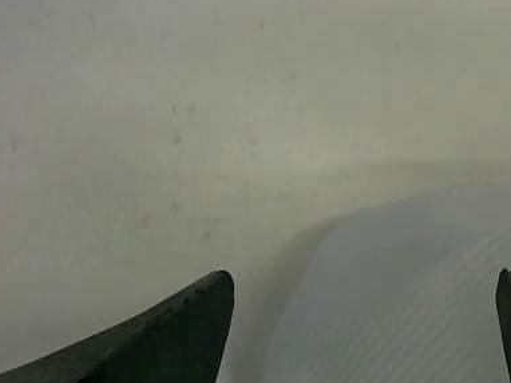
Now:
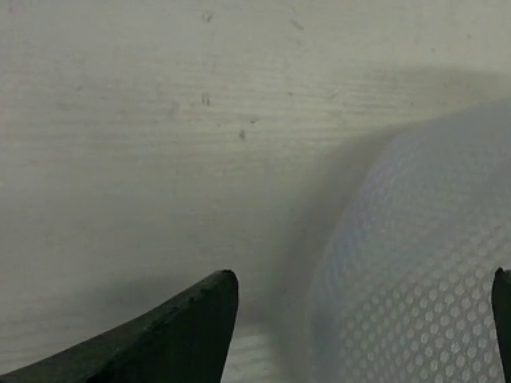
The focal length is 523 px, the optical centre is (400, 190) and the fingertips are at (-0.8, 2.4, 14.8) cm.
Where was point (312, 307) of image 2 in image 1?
[270, 376]
